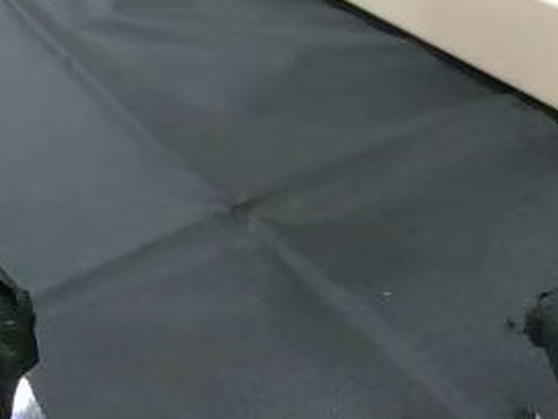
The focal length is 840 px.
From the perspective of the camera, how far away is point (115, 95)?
304mm

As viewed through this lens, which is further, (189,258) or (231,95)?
(231,95)

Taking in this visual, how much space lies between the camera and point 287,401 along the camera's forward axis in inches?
7.61

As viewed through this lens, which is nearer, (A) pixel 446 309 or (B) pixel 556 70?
(A) pixel 446 309

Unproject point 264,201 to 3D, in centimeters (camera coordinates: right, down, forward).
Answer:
(-0.5, -0.2, 25.4)

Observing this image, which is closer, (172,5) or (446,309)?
(446,309)

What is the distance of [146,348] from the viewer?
207mm

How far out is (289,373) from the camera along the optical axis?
201mm

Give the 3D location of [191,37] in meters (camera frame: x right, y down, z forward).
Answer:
(-0.036, -0.069, 0.333)

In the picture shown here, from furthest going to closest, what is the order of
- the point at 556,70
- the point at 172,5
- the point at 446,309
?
the point at 172,5 → the point at 556,70 → the point at 446,309

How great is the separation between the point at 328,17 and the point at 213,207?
12.6 cm

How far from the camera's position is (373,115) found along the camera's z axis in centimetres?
28.5

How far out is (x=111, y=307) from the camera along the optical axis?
0.22 m

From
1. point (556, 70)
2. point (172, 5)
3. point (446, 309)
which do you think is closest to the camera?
point (446, 309)

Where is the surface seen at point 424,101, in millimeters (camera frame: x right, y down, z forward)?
(50, -38, 293)

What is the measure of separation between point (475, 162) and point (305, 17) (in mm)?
114

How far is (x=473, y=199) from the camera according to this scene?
0.818 feet

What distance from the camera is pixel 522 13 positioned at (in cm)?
28.1

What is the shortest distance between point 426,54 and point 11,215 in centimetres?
16.7

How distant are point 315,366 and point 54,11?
22.5 centimetres

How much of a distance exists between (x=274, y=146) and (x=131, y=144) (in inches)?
1.93

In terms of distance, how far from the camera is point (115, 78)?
31.3 centimetres
